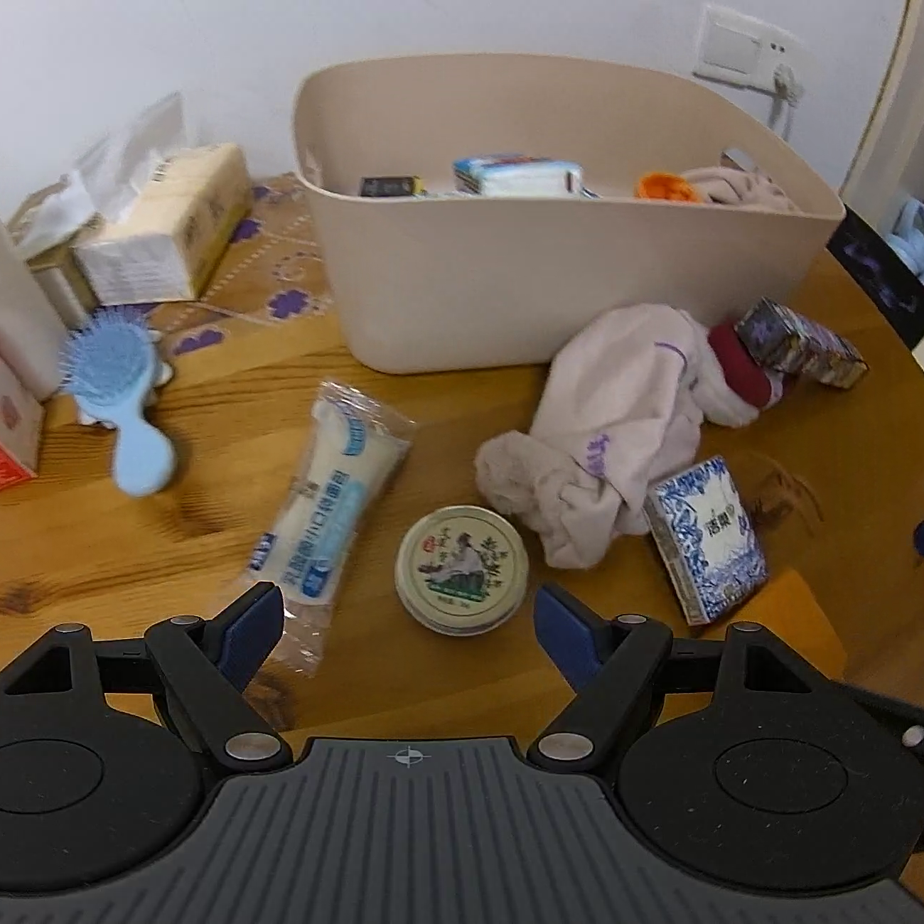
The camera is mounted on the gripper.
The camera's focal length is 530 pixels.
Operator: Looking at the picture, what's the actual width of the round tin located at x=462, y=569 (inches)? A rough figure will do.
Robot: 2 in wide.
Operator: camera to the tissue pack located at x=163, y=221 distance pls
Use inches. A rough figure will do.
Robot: Roughly 11 in.
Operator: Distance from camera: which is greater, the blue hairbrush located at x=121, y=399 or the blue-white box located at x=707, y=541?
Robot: My answer is the blue hairbrush.
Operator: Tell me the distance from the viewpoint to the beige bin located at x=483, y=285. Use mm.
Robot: 214 mm, roughly.
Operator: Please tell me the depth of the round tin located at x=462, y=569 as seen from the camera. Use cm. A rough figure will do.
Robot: Depth: 21 cm.
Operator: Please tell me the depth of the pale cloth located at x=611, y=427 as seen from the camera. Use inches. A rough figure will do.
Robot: That's 7 in.
